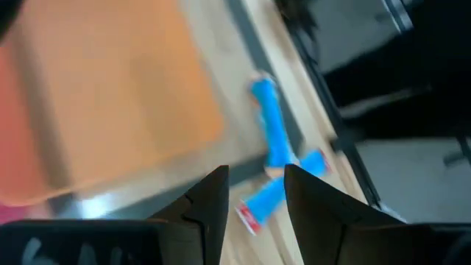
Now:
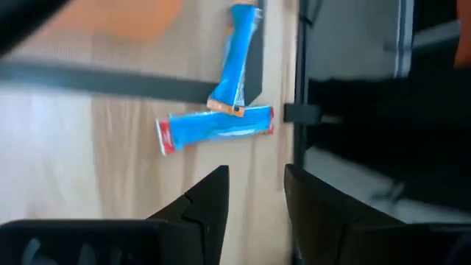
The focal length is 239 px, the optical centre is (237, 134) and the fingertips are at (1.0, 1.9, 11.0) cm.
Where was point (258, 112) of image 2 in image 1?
[311, 158]
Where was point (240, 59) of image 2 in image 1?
[278, 126]
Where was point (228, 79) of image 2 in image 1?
[275, 146]
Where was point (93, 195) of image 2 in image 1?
out of view
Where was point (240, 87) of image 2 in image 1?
[288, 147]
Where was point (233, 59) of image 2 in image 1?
[272, 128]
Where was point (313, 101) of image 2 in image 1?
[350, 125]
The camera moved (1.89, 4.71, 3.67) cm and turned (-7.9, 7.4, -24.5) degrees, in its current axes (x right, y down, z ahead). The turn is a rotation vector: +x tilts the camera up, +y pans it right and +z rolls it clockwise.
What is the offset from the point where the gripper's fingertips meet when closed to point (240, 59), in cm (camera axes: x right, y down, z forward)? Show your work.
Match in image 1: (278, 126)
Lens distortion: small
Corrected for the turn = (278, 126) rotated by (7.9, -7.4, 24.5) degrees = (254, 105)
Shift in y = 105 - 59 = 46 px
Pixels from centre = 105 - 134 = -29 px
Depth = (focal length * move down - pixels from centre * move ahead) / shift = (239 * 4.71 - (-29) * 3.67) / 46 = (1125.69 - (-106.43)) / 46 = 1232.12 / 46 = 26.8 cm
Right of the camera = (x - centre x) * depth / focal length = (240 - 237) * 26.8 / 239 = 0.3 cm
Down from the camera = (y - centre y) * depth / focal length = (59 - 134) * 26.8 / 239 = -8.4 cm
From the fingertips = (right, down, depth) - fingertips = (0.3, -8.4, 26.8) - (1.0, 1.9, 11.0) = (-0.7, -10.3, 15.8) cm
If I closed now, would that point be between the fingertips? no
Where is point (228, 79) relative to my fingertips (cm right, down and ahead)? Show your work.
Match in image 1: (275, 146)
Lens distortion: small
Corrected for the turn = (275, 146) rotated by (7.9, -7.4, 24.5) degrees = (243, 122)
Shift in y = 122 - 79 = 43 px
Pixels from centre = 122 - 134 = -12 px
Depth = (focal length * move down - pixels from centre * move ahead) / shift = (239 * 4.71 - (-12) * 3.67) / 43 = (1125.69 - (-44.04)) / 43 = 1169.73 / 43 = 27.2 cm
Right of the camera = (x - centre x) * depth / focal length = (228 - 237) * 27.2 / 239 = -1.0 cm
Down from the camera = (y - centre y) * depth / focal length = (79 - 134) * 27.2 / 239 = -6.3 cm
From the fingertips = (right, down, depth) - fingertips = (-1.0, -6.3, 27.2) - (1.0, 1.9, 11.0) = (-2.0, -8.2, 16.2) cm
If I closed now, would that point be between the fingertips? no
